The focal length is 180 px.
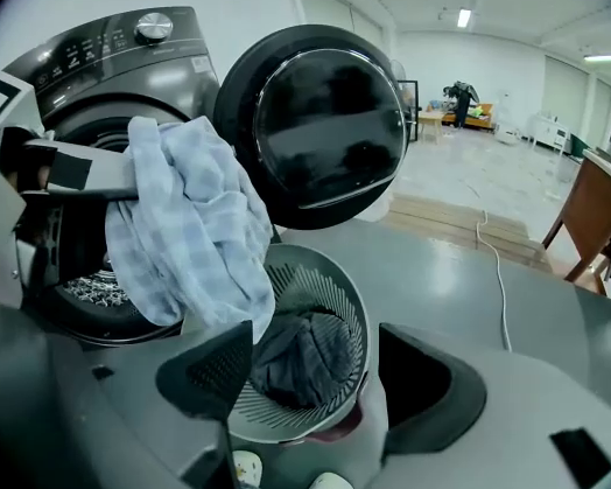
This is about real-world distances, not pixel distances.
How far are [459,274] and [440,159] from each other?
7.680ft

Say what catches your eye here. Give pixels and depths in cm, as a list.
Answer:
- crumpled dark grey garment [299,360]: 35.3 cm

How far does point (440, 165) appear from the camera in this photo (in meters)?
1.795

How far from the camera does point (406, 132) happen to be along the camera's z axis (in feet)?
1.124

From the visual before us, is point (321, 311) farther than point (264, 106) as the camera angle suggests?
Yes

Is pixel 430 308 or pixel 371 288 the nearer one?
pixel 430 308

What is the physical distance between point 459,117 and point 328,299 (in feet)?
18.074

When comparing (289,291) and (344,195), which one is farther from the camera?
(289,291)

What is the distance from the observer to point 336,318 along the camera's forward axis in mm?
462

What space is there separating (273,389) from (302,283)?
272 mm

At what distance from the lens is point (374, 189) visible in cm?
46.5

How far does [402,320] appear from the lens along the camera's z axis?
463 mm

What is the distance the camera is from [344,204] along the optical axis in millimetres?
462

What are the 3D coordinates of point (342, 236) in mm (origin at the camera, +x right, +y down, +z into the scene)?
(171, -38, 806)

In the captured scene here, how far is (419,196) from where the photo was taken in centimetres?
114.1

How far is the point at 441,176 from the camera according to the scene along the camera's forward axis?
5.162 ft

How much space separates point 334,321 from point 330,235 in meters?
0.459

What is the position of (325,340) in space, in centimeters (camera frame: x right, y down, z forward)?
(4.7, 23.0, 39.1)
